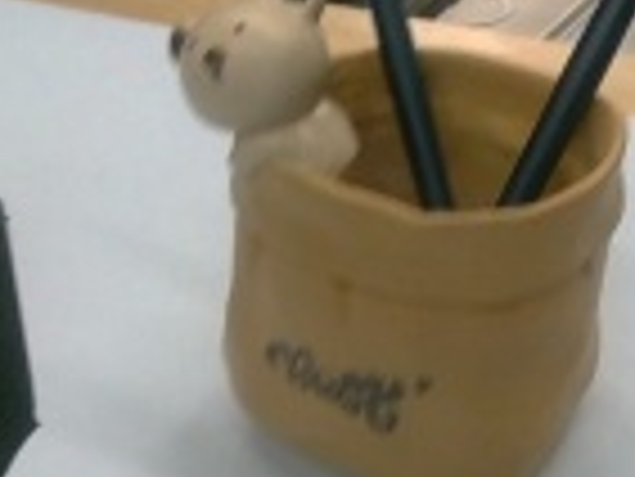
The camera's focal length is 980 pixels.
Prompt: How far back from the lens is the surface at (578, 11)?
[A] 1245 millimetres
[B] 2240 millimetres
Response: B

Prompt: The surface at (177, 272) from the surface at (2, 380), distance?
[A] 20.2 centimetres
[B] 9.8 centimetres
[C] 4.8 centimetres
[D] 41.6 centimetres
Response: A

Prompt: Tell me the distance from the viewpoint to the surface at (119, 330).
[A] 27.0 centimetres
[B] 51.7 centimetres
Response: A

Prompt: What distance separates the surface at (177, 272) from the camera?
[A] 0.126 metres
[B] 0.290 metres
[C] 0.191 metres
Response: B

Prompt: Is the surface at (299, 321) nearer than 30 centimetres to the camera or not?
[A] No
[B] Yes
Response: B

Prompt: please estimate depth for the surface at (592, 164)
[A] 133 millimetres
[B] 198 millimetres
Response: B

